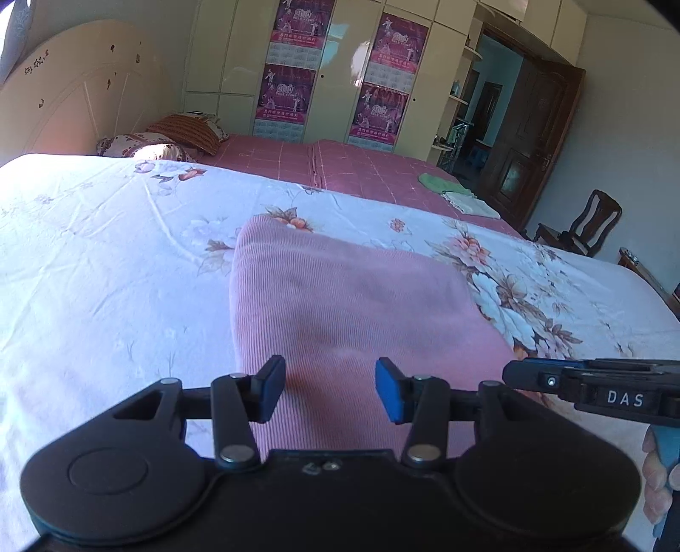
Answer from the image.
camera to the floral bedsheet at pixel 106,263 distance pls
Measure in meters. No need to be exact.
Approximately 0.25m.
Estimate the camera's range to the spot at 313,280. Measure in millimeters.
Approximately 243mm.
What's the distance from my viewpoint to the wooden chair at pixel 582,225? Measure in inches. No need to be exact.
Approximately 83in.
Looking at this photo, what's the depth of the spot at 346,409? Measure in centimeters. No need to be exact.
Approximately 16cm.
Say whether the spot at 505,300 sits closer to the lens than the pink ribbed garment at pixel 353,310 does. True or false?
False.
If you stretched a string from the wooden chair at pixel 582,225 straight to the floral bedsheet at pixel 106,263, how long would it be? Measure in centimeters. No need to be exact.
Approximately 309cm.
